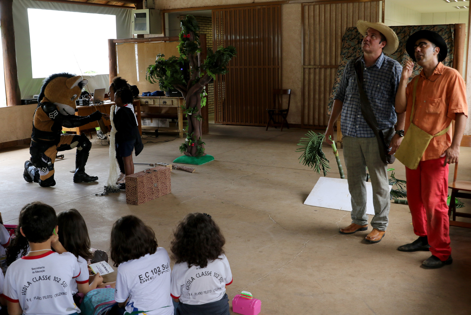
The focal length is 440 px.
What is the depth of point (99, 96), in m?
9.305
